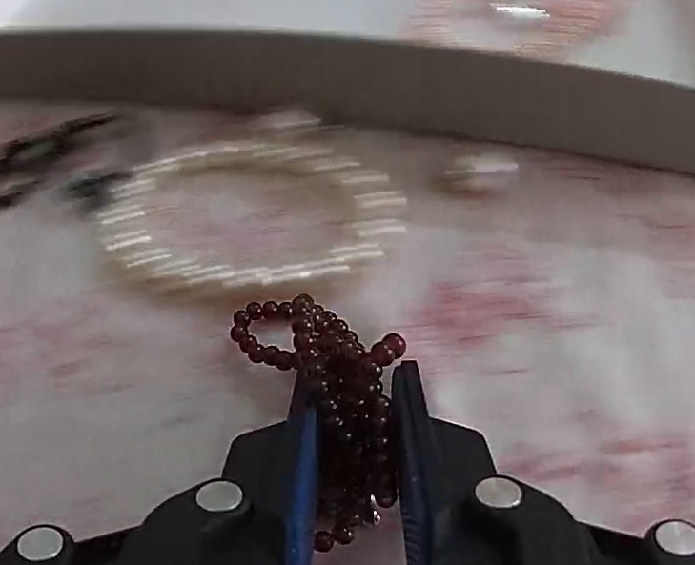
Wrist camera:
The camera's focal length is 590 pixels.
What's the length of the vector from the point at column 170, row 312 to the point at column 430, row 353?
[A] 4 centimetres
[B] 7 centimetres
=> B
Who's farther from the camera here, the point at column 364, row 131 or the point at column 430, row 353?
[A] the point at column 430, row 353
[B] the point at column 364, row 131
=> B
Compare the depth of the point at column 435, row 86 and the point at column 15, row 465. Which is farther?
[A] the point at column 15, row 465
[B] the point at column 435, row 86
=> B
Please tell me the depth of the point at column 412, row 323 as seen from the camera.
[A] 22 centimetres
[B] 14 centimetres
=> B
